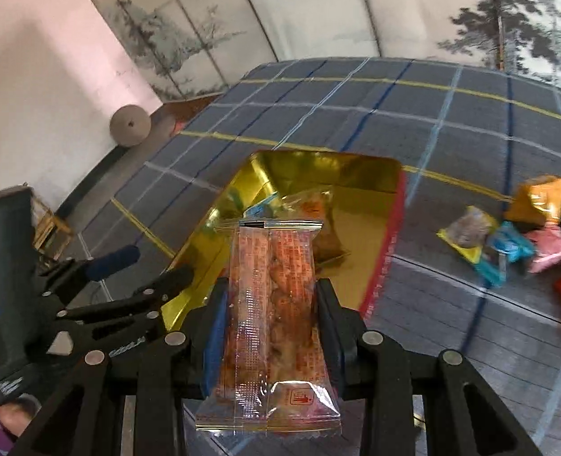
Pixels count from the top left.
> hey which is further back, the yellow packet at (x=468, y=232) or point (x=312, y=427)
the yellow packet at (x=468, y=232)
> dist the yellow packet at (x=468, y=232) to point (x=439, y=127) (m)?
roughly 0.183 m
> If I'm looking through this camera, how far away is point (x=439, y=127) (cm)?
roughly 29.9 cm
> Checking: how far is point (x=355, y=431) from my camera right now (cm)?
roughly 14.8 cm
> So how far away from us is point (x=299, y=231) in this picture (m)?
roughly 0.128 m
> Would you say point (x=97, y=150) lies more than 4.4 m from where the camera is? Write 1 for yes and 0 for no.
0
